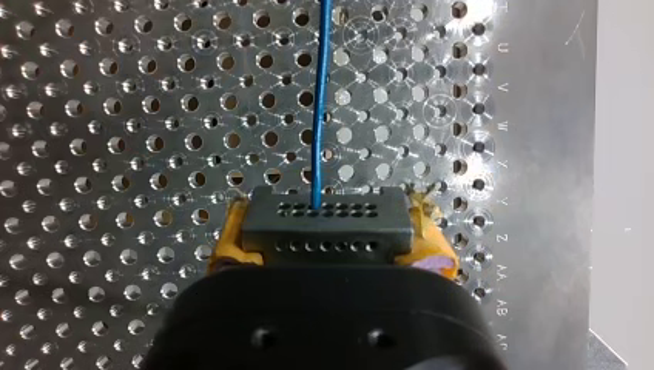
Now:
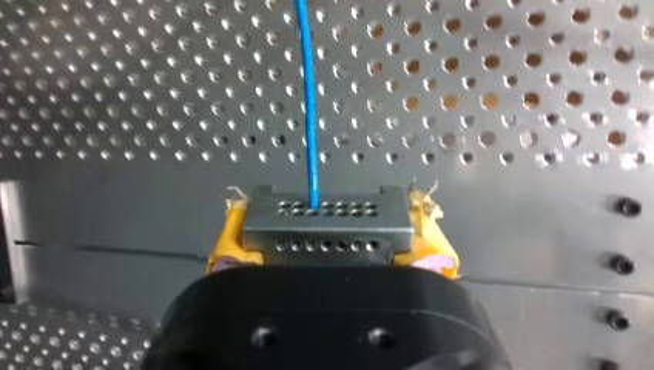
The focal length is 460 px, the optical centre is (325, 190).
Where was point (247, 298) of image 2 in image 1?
on the gripper
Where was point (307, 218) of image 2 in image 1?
moved
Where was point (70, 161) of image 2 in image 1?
out of view
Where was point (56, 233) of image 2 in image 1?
out of view
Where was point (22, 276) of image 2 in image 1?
out of view
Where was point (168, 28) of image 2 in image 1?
out of view
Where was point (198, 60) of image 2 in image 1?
out of view
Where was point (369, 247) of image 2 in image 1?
moved
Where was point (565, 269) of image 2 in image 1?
out of view
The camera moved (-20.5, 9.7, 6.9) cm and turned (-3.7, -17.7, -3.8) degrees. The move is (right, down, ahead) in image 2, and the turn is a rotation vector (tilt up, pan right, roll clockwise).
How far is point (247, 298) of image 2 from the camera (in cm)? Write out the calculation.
Match in image 1: it moves with the camera, so can't triangulate
Depth ≈ 7.9 cm
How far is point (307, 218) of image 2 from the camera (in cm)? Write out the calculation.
Match in image 1: it moved, so can't triangulate
Depth ≈ 11.9 cm
